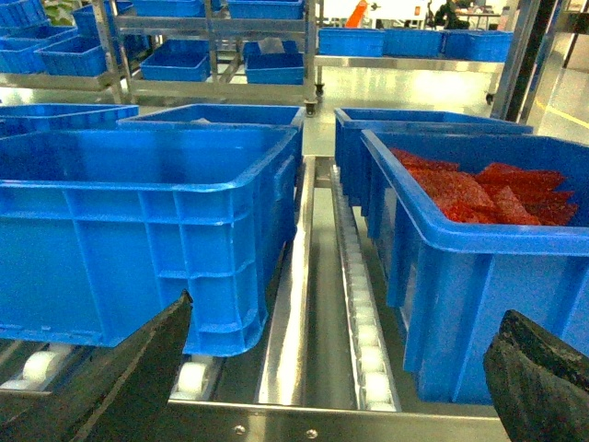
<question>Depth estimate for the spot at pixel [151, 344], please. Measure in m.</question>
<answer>0.081</answer>
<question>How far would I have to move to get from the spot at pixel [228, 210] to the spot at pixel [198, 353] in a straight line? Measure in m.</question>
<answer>0.142</answer>
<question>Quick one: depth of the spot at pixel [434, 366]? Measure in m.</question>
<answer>0.300</answer>
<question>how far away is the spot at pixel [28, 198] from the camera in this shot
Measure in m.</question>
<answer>0.295</answer>
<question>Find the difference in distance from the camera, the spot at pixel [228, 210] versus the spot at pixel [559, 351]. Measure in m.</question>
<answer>0.203</answer>
